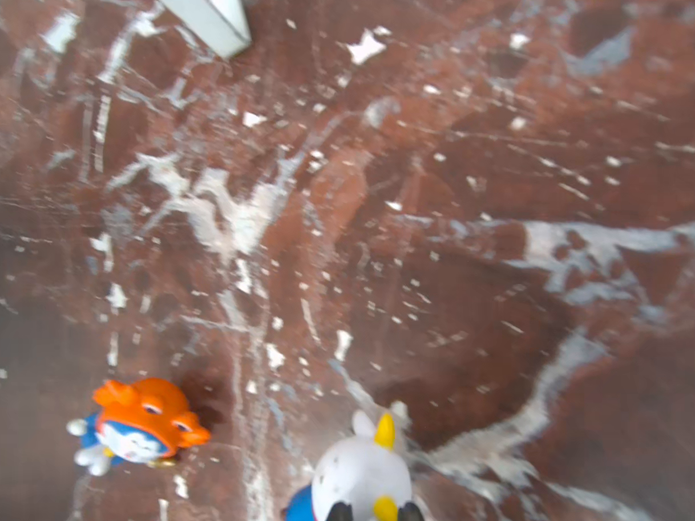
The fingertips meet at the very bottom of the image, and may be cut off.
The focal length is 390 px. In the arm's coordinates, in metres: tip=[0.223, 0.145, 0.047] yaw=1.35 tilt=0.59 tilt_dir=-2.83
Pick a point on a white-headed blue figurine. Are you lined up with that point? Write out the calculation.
White-headed blue figurine: pixel (356, 475)
Where the gripper would land: (376, 502)
Error right in the picture ~ -0.005 m
Error up in the picture ~ 0.006 m
Picture right, in the arm's axes = (cos(yaw), sin(yaw)) = (cos(1.35), sin(1.35)) = (0.219, 0.976)
Picture up, in the arm's axes = (-sin(yaw), cos(yaw)) = (-0.976, 0.219)
Move = error right * picture right + error up * picture up = -0.005 * (0.219, 0.976) + 0.006 * (-0.976, 0.219) = (-0.007, -0.004) m
New position = tip + move = (0.223, 0.145) + (-0.007, -0.004) = (0.216, 0.141) m
Distance to move = sqrt((-0.007)**2 + (-0.004)**2) = 0.008 m
Lined up (within 0.02 m)? 0.008 < 0.02, so yes
